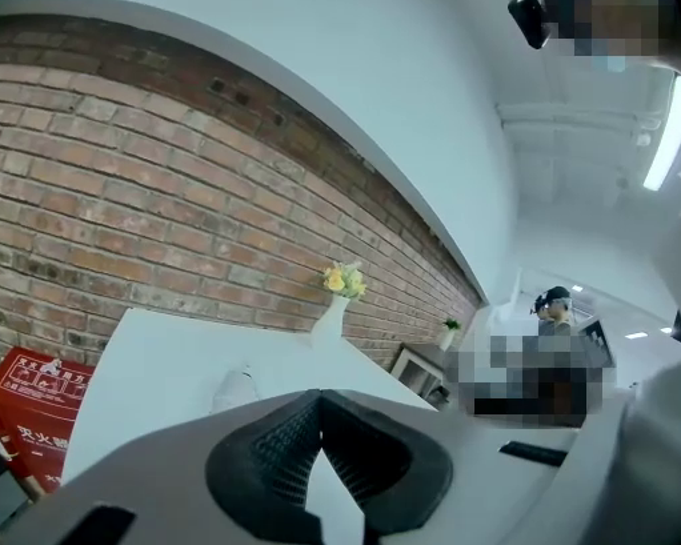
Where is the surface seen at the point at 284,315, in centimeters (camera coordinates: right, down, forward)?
(-18.9, 14.4, 65.5)

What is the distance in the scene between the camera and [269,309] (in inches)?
24.19

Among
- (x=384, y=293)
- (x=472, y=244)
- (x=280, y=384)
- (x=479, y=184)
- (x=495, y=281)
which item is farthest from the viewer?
(x=495, y=281)

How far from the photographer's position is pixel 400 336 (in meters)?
1.216

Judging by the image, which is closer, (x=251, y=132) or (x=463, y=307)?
(x=251, y=132)

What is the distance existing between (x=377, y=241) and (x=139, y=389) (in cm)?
87.2

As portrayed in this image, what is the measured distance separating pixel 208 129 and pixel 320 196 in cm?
37.3

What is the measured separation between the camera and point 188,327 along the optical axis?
16.40 inches

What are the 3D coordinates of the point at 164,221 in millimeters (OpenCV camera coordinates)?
(-413, -133, 375)

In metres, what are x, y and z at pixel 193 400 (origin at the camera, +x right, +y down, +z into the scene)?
(-0.234, 0.204, 0.235)

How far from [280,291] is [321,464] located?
19.37 inches

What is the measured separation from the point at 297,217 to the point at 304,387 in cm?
47.7

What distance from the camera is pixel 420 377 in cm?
179.3

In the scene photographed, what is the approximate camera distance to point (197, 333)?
0.413m

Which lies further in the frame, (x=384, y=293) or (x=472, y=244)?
(x=472, y=244)

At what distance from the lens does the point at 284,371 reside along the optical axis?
1.449 ft

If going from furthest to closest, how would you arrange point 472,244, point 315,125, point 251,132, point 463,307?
point 463,307 → point 472,244 → point 315,125 → point 251,132

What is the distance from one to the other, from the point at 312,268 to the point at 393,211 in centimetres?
46.2

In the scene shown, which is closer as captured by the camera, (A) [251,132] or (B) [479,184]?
(A) [251,132]

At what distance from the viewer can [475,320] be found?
96.97 inches

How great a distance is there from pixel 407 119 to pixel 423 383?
7.372 feet

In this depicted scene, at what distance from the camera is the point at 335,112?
0.474 m

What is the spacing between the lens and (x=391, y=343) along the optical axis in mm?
1165
